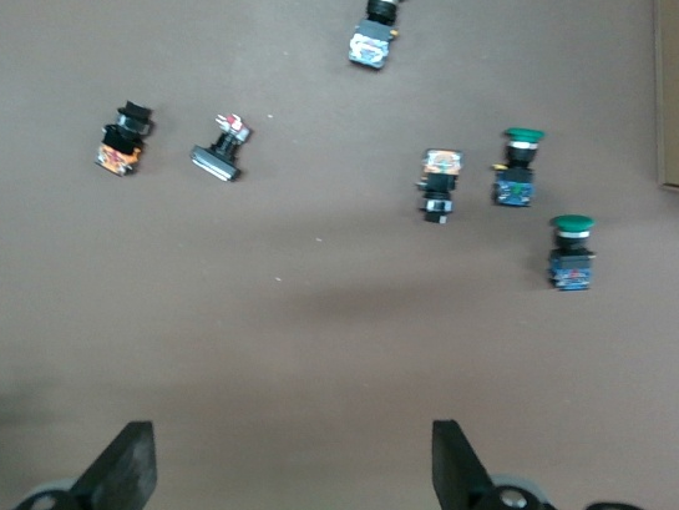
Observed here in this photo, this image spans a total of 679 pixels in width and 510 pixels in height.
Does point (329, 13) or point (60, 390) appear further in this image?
point (60, 390)

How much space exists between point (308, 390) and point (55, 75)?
46.4 cm

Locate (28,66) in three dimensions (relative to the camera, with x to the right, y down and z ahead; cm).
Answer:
(-34.1, -20.6, 51.5)

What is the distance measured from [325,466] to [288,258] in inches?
11.16

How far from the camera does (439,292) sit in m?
0.56

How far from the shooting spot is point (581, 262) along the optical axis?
52.1 cm

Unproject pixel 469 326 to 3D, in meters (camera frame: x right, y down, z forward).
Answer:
(0.152, 0.083, 0.569)

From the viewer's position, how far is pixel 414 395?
1.950 feet

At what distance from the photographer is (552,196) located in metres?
0.53

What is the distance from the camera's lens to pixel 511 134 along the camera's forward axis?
502 millimetres

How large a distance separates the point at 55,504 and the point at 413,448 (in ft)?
1.85

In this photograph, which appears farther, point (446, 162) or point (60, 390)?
point (60, 390)

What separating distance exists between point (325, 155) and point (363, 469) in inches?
15.81

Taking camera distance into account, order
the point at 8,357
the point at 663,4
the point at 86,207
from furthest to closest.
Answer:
the point at 8,357
the point at 86,207
the point at 663,4

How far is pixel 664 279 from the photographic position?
21.59 inches

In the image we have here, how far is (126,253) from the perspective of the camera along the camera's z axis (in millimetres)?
563

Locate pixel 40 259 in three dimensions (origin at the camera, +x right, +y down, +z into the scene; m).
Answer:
(-0.363, 0.006, 0.570)

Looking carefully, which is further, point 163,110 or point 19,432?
point 19,432

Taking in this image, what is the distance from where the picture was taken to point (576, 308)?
1.836 feet

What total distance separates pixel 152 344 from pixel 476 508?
0.55 metres

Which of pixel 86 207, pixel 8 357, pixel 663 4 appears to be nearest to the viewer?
pixel 663 4

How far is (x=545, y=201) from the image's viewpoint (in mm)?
532

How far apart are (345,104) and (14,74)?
0.37 m
